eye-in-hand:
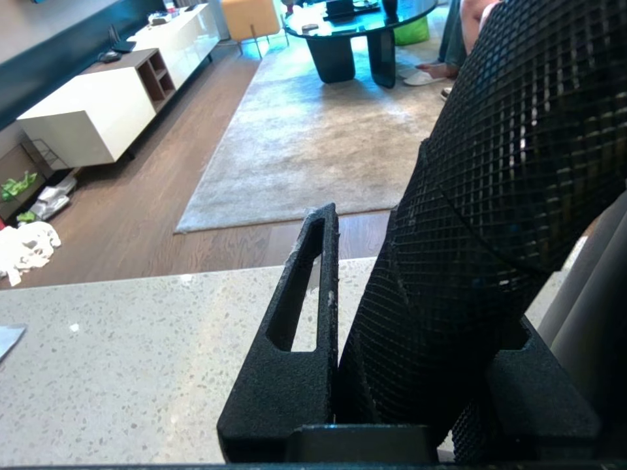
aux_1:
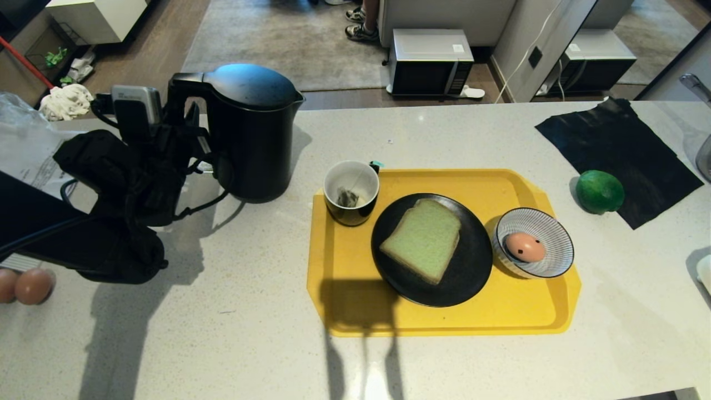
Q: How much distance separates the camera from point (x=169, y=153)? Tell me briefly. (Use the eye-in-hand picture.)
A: 8 feet.
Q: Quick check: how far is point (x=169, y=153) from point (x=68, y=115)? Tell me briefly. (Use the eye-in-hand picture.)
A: Estimated: 2 feet.
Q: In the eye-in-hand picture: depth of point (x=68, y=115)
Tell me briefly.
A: Close to 7 feet.
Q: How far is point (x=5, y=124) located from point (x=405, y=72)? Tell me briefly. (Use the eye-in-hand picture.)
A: About 7 feet, straight-line.
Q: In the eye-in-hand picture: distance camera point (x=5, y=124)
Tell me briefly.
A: About 7 feet from the camera.
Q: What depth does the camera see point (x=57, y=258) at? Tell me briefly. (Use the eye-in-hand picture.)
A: Its depth is about 6 feet.
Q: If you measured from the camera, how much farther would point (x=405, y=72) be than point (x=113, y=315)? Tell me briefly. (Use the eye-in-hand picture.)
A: Point (x=405, y=72) is 8 feet farther back.
